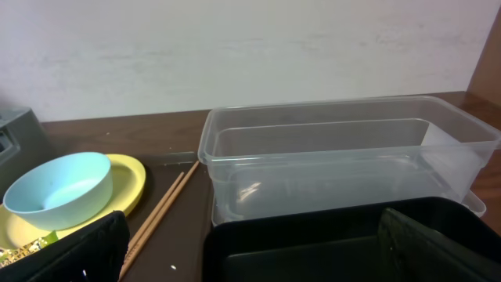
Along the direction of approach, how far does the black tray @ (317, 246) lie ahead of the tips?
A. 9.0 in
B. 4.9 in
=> B
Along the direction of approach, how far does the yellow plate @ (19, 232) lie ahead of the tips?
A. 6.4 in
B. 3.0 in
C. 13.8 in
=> A
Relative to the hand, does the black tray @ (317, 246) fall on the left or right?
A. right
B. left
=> A
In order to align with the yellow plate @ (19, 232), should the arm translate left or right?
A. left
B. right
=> A
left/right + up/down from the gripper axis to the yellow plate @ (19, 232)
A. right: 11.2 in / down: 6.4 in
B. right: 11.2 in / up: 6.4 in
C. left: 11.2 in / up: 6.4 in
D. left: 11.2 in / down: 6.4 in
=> D
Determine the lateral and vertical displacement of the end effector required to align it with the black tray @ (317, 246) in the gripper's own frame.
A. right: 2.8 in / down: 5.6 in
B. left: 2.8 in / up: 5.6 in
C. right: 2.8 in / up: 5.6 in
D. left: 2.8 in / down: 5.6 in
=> A
